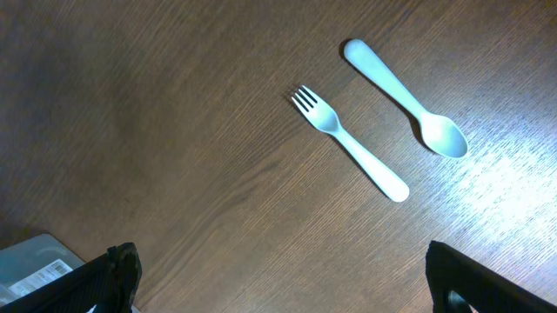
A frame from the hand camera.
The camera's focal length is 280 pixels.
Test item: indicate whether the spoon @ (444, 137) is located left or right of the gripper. right
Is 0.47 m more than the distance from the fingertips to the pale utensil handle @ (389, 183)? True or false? true
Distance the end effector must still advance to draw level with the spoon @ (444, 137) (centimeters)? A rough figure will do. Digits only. 19
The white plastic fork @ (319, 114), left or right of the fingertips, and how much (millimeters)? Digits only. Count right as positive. 44
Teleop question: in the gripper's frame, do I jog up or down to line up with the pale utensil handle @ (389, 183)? down
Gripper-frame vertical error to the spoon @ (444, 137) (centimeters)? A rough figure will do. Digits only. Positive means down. 3
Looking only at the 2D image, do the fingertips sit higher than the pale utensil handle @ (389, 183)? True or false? false
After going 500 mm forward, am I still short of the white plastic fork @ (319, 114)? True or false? false
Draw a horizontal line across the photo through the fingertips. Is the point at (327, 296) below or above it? below
